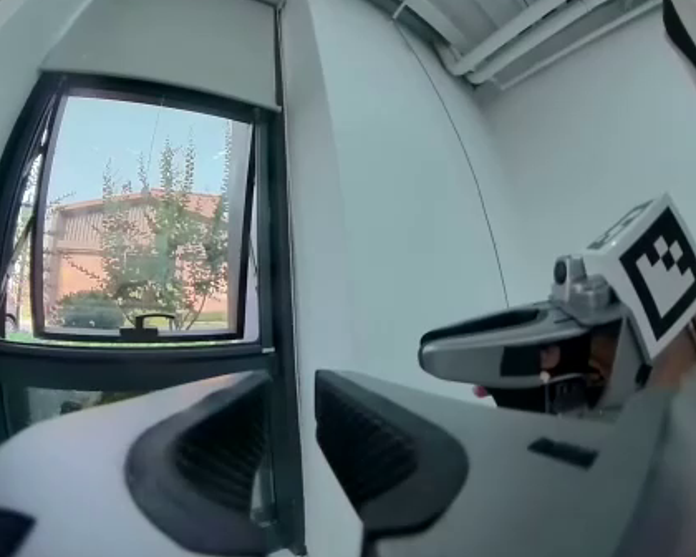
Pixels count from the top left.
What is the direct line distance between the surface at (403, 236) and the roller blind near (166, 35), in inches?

Approximately 36.5 inches

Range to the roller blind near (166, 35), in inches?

Approximately 16.5 inches

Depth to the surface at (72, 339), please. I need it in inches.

Approximately 17.8 inches

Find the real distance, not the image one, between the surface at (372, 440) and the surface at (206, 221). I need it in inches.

Approximately 31.6 inches

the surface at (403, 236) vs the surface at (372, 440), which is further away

The surface at (403, 236)

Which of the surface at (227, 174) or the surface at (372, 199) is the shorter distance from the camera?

The surface at (372, 199)

